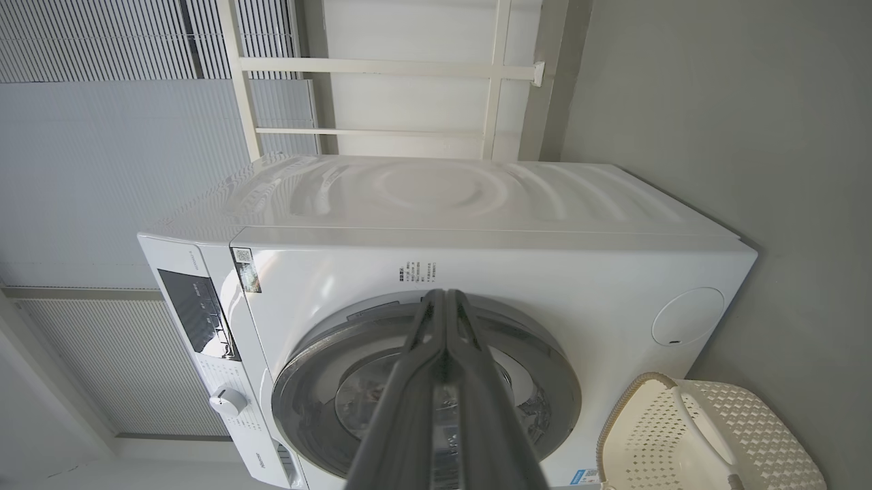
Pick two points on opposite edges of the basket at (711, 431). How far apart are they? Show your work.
Real span ≈ 23.6 cm
Opposite edges: (602, 431), (789, 431)
Span in the image = 789 - 602 = 187 px
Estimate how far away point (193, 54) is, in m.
1.008
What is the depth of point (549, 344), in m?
0.395
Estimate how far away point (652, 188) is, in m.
0.576
